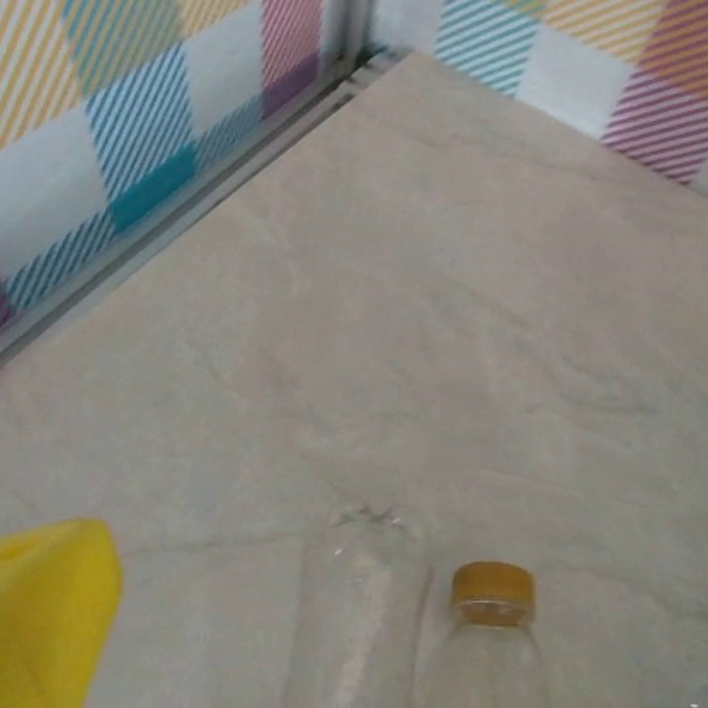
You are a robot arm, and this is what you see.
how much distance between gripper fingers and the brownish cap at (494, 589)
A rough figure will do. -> Around 24 centimeters, I'd say.
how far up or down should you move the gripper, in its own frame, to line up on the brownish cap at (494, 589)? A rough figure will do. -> It's 18 centimeters down in the gripper's frame.
